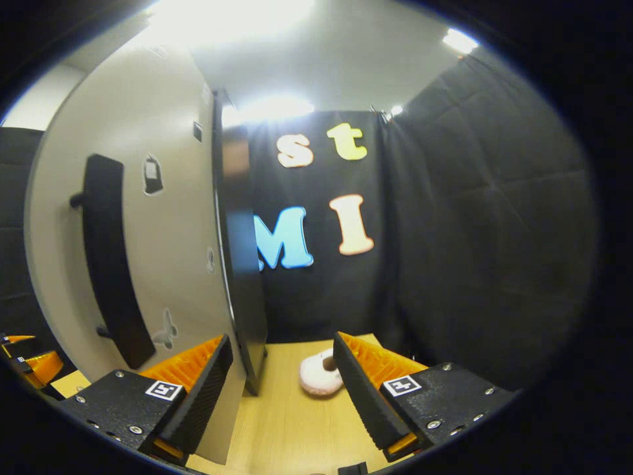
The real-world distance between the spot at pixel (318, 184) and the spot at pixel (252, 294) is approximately 62.7 centimetres.
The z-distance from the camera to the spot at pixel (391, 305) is 88.7 centimetres.
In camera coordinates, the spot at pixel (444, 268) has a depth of 66.2 centimetres.
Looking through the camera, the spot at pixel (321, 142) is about 94.4 centimetres away.
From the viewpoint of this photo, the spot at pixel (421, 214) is 78.1 centimetres away.
